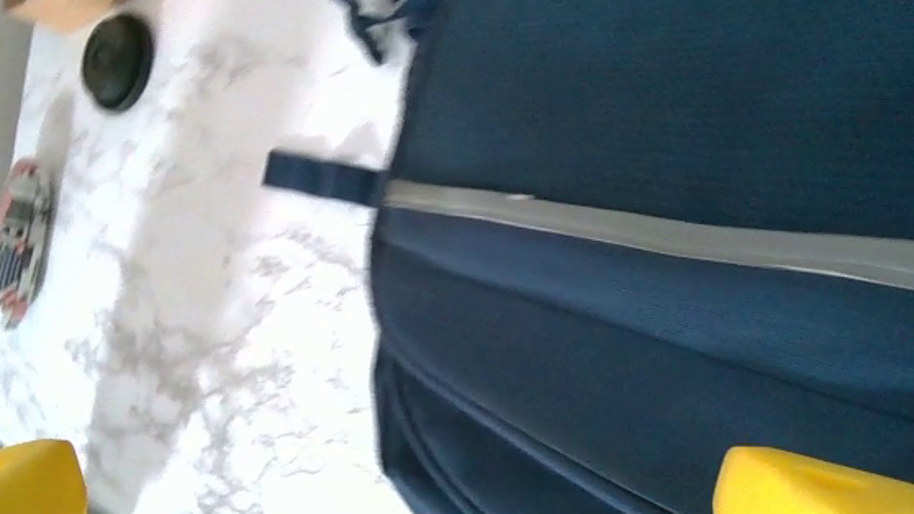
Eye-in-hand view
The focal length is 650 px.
**In the gripper frame, what is the left/right and up/down move toward the bag @ (x=659, y=77)?
A. 7.1 cm right / 3.6 cm down
B. 7.1 cm right / 3.6 cm up
C. 7.1 cm left / 3.6 cm up
D. 7.1 cm left / 3.6 cm down**
B.

**What distance along the pointing axis separates the jaws from the bag @ (x=659, y=77)?
A. 5.2 cm
B. 11.0 cm
C. 2.5 cm**
B.

